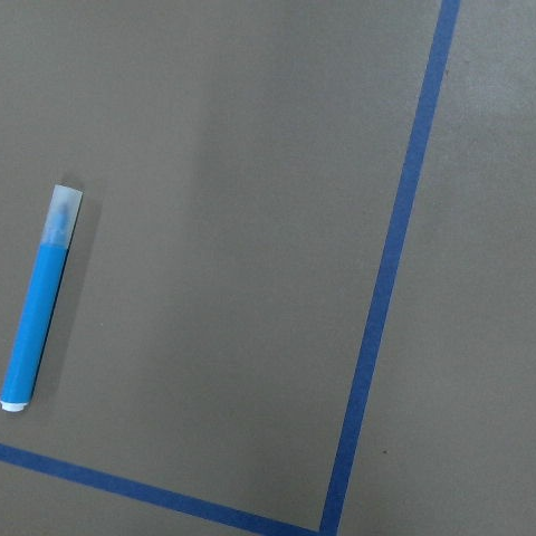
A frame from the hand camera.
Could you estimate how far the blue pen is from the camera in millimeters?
295 mm.

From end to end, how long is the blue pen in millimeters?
133 mm.

